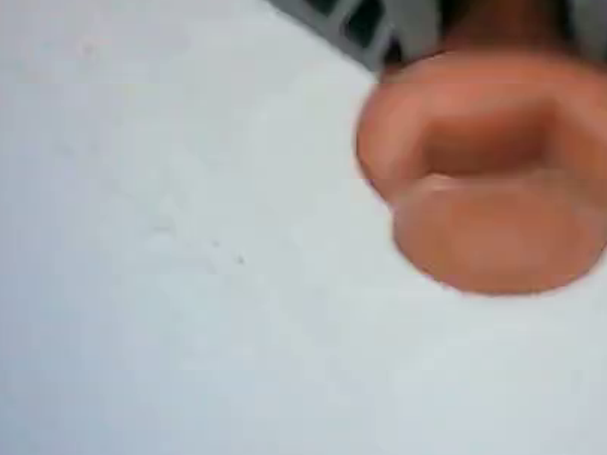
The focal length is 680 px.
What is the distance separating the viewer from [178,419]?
0.252 m

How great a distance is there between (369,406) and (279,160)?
0.366ft

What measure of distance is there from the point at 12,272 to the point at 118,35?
0.369 ft

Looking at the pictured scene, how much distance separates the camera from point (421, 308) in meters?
0.296

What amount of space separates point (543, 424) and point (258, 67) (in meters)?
0.203

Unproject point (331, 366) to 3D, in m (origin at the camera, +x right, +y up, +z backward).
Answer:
(0.011, -0.056, -0.272)

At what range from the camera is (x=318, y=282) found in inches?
11.17

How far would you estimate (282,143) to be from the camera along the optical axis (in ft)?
0.999

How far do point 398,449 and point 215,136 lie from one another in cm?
15.0

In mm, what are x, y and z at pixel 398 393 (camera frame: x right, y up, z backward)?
(39, -68, -278)

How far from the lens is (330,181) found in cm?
30.6

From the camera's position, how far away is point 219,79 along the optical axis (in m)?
0.304

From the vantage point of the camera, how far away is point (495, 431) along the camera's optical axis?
0.286 m

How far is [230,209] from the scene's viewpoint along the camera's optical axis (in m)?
0.283

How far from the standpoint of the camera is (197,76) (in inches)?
11.85

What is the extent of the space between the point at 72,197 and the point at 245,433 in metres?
0.113

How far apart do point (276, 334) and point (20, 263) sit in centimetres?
10.0

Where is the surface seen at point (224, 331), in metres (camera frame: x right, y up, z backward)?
(-0.031, -0.041, -0.265)
